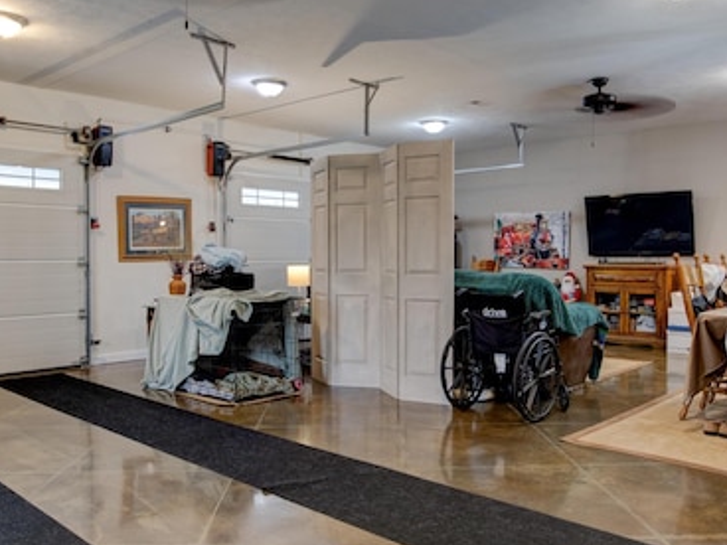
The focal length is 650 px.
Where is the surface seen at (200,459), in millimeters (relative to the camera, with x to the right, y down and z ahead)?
(-966, 1105, 3837)

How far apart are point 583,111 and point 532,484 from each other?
5.28 metres

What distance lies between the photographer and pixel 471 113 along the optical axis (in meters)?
7.89

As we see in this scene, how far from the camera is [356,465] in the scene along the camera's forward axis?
373 cm

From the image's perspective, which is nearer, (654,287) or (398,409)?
(398,409)

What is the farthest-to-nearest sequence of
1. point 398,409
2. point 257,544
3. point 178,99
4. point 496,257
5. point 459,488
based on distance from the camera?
point 496,257 > point 178,99 > point 398,409 > point 459,488 > point 257,544

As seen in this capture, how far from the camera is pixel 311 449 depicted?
4.02 metres

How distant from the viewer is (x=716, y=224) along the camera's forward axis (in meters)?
8.38

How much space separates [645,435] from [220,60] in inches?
177

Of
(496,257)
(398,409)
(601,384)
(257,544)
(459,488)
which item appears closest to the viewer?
(257,544)

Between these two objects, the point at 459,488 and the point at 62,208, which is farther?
the point at 62,208

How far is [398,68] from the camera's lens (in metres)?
5.99

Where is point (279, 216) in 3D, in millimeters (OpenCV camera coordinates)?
(-1150, -772, 8857)

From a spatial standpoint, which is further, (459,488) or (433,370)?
(433,370)

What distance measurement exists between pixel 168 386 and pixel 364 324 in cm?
180

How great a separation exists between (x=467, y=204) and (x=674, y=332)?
4.04 metres

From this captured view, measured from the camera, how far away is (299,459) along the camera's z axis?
3831mm

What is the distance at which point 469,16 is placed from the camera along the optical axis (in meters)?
4.66

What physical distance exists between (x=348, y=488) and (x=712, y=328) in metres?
2.72

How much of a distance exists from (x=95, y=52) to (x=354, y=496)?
4.33 meters

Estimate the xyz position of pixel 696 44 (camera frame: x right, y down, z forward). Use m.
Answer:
(2.68, -1.84, 5.22)

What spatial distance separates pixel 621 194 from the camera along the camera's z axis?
29.8 feet

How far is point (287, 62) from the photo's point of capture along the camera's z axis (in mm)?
5749
